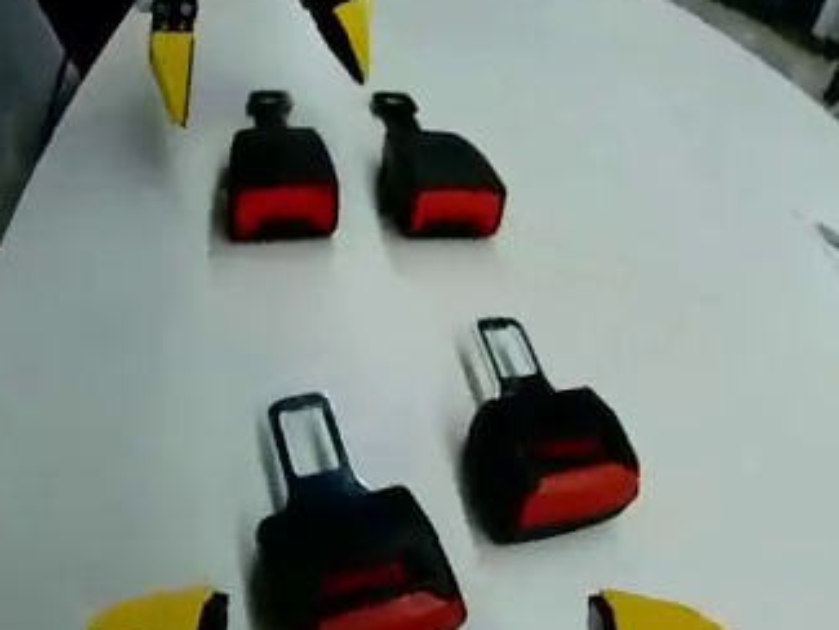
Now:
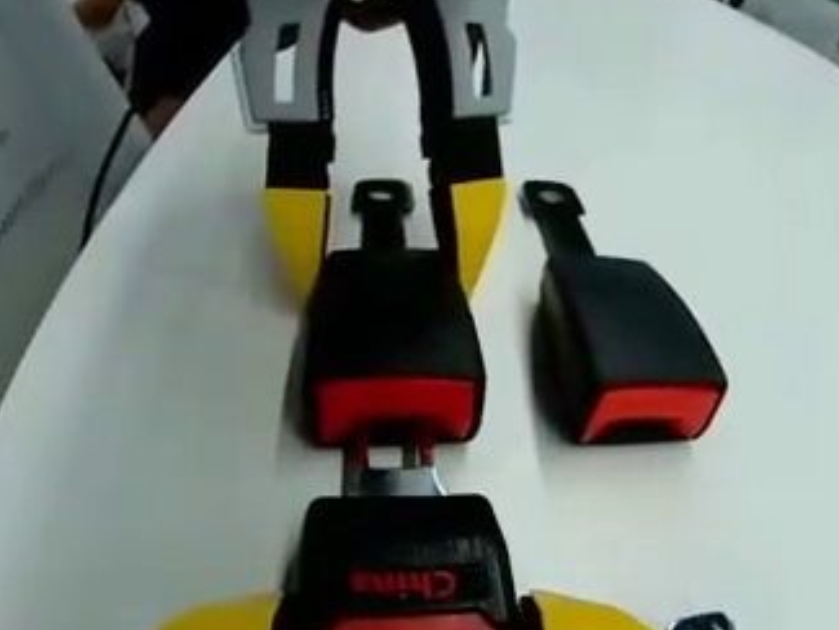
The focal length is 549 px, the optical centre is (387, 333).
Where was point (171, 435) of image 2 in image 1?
[132, 248]
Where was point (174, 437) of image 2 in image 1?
[134, 249]
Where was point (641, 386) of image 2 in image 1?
[444, 189]
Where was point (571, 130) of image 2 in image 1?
[415, 57]
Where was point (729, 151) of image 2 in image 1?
[551, 71]
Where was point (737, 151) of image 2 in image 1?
[558, 71]
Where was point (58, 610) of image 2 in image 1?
[59, 363]
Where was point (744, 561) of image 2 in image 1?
[538, 308]
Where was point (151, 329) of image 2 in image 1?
[107, 191]
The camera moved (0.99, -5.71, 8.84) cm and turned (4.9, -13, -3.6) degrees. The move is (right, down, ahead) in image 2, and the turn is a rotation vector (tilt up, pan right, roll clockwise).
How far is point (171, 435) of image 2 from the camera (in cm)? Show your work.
Same point in image 1: (132, 248)
Lens distortion: too large to triangulate
Depth by eye ≈ 16.7 cm
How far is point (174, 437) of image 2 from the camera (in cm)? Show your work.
Same point in image 1: (134, 249)
Lens distortion: too large to triangulate
Depth by eye ≈ 16.6 cm
